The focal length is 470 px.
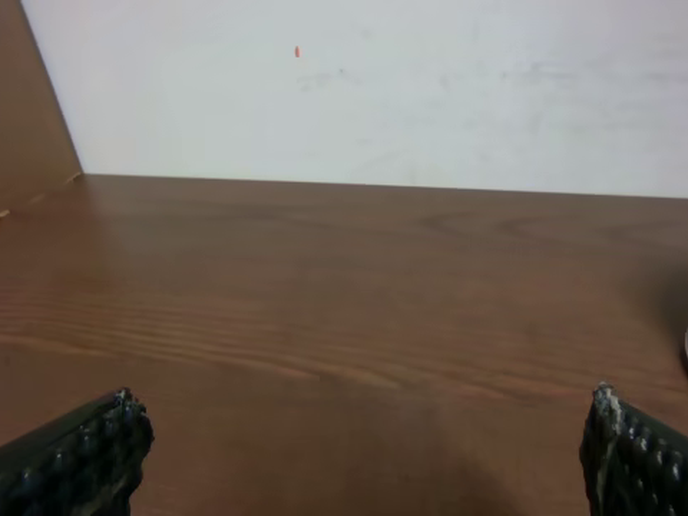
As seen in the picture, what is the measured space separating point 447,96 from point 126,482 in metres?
0.531

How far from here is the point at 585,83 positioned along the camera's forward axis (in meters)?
0.504

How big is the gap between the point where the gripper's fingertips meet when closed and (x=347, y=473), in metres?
0.190

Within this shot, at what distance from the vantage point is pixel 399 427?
0.943 ft

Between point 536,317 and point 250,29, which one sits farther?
point 250,29

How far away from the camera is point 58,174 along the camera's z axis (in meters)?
0.661

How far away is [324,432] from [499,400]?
0.379ft

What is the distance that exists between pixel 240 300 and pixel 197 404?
4.64 inches

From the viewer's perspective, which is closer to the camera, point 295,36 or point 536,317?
point 536,317

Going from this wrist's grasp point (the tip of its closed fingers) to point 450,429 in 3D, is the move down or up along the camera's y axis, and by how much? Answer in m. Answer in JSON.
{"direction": "down", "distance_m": 0.072}

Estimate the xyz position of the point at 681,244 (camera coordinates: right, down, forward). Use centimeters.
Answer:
(35.0, -1.4, 46.0)

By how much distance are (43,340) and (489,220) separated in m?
0.442

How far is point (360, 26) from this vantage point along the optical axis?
524mm

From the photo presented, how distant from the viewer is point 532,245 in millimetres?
472

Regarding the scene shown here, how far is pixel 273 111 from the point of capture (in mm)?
595

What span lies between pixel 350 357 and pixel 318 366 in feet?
0.079

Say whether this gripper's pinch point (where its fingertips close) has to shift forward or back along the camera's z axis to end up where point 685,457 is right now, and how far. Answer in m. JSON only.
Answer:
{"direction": "back", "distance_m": 0.028}

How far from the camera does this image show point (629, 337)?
343 millimetres

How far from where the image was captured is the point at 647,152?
0.528 m

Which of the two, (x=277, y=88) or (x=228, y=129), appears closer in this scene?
(x=277, y=88)

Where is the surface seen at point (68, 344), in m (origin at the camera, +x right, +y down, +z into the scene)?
(-0.216, 0.068, 0.375)

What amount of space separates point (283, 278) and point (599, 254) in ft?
1.026

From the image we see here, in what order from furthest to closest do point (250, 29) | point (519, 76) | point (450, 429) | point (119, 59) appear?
point (119, 59), point (250, 29), point (519, 76), point (450, 429)

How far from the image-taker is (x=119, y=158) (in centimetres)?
67.5

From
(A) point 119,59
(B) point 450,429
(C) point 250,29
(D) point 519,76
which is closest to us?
(B) point 450,429

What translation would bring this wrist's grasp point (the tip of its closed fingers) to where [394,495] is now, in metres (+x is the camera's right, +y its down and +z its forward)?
(0.024, 0.095, 0.156)

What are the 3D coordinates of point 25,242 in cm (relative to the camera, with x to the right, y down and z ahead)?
(-34.8, -1.6, 52.4)
